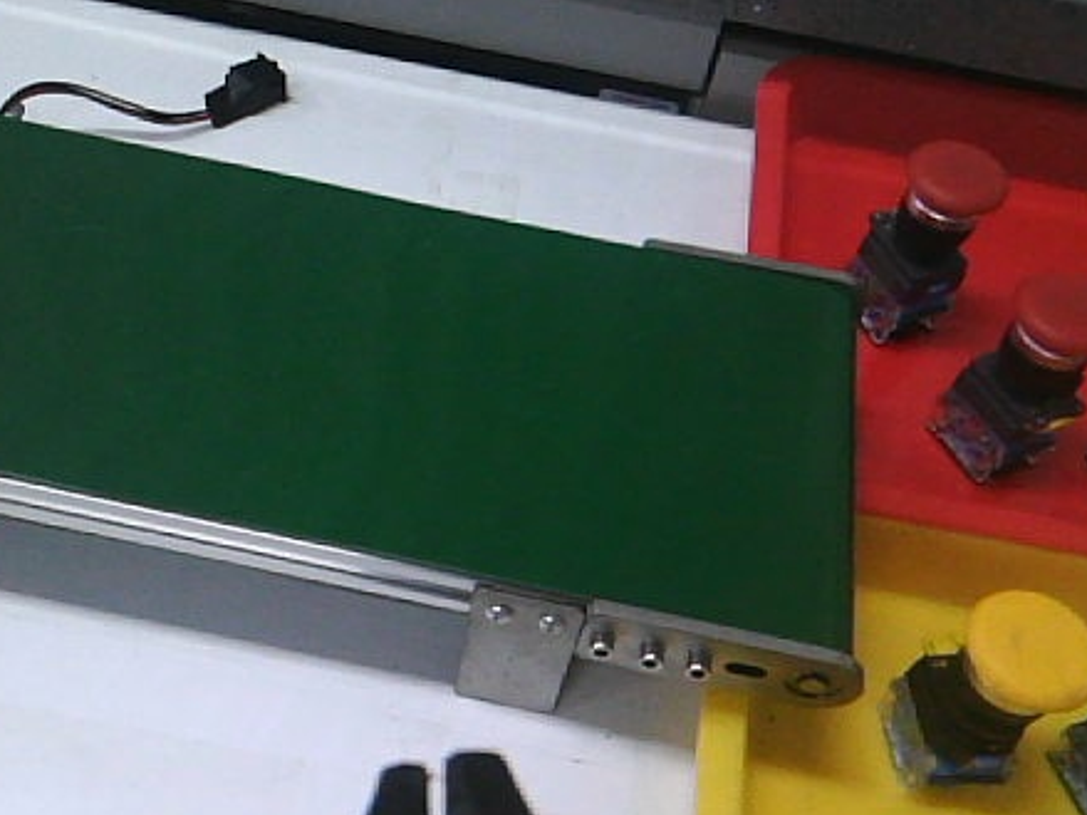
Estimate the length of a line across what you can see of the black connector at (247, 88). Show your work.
Actual size ~ 3.9 cm
Edge pixels: (205, 110), (280, 72)
Apparent size = sqrt((280 - 205)**2 + (110 - 72)**2) = 84 px
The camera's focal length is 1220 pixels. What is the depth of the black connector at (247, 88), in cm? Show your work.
Depth = focal length * actual size / apparent size = 1220 * 3.9 / 84 = 56.6 cm
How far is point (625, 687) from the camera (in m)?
0.415
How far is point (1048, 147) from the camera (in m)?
0.556
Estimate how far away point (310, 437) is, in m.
0.375
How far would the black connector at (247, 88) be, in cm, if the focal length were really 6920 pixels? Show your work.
Depth = focal length * actual size / apparent size = 6920 * 3.9 / 84 = 321.3 cm
